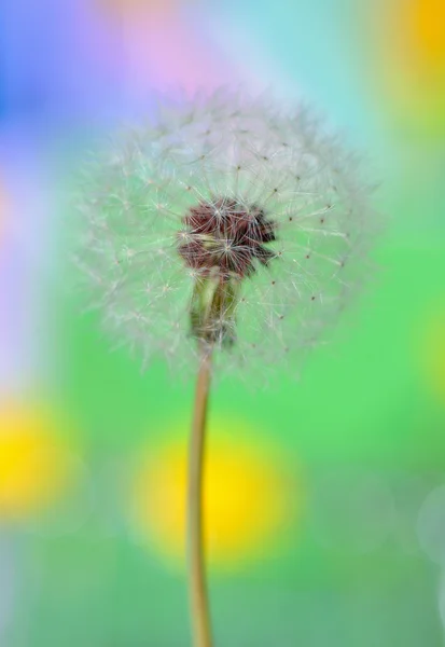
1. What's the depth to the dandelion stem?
15.3cm
